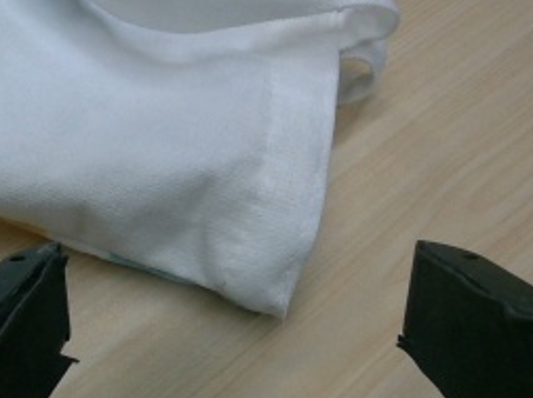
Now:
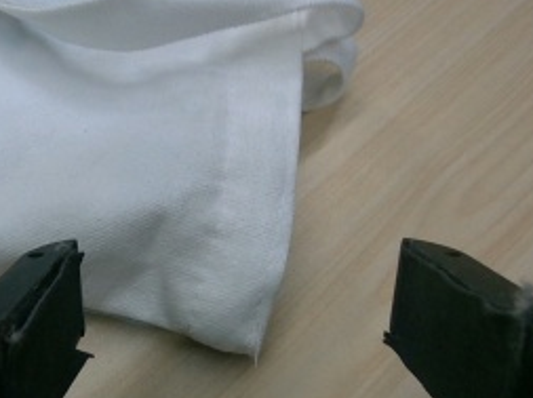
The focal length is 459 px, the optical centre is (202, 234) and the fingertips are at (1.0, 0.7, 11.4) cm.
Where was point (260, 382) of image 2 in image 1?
[282, 343]
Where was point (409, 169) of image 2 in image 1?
[426, 166]
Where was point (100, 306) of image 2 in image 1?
[143, 259]
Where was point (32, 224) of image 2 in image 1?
[93, 175]
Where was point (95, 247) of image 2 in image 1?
[149, 201]
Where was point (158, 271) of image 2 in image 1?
[200, 231]
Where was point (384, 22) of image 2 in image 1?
[409, 33]
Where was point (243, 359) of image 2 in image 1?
[269, 319]
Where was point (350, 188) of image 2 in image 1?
[372, 178]
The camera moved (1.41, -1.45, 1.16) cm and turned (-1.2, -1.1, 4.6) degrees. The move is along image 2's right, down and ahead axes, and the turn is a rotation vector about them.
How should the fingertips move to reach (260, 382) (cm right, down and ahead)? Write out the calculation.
Same point in image 1: (282, 343)
Lens distortion: small
With the camera's turn undone = (282, 343) rotated by (1.2, 1.1, -4.6) degrees = (299, 326)
Shift in y = 326 - 382 = -56 px
Pixels from centre = 326 - 234 = 92 px
Depth = (focal length * move down - pixels from centre * move ahead) / shift = (459 * (-1.45) - 92 * 1.16) / (-56) = (-665.55 - 106.72) / (-56) = -772.27 / (-56) = 13.8 cm
Right of the camera = (x - centre x) * depth / focal length = (260 - 202) * 13.8 / 459 = 1.7 cm
Down from the camera = (y - centre y) * depth / focal length = (382 - 234) * 13.8 / 459 = 4.4 cm
Offset = (right, down, depth) - fingertips = (1.7, 4.4, 13.8) - (1.0, 0.7, 11.4) = (0.7, 3.7, 2.4) cm
Would closing now pinch that exact spot? no
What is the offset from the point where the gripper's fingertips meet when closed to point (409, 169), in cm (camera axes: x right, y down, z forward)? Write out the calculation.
Same point in image 1: (426, 166)
Lens distortion: small
With the camera's turn undone = (426, 166) rotated by (1.2, 1.1, -4.6) degrees = (431, 137)
Shift in y = 137 - 169 = -32 px
Pixels from centre = 137 - 234 = -97 px
Depth = (focal length * move down - pixels from centre * move ahead) / shift = (459 * (-1.45) - (-97) * 1.16) / (-32) = (-665.55 - (-112.52)) / (-32) = -553.03 / (-32) = 17.3 cm
Right of the camera = (x - centre x) * depth / focal length = (409 - 202) * 17.3 / 459 = 7.8 cm
Down from the camera = (y - centre y) * depth / focal length = (169 - 234) * 17.3 / 459 = -2.4 cm
Offset = (right, down, depth) - fingertips = (7.8, -2.4, 17.3) - (1.0, 0.7, 11.4) = (6.8, -3.1, 5.9) cm
Would closing now pinch that exact spot? no
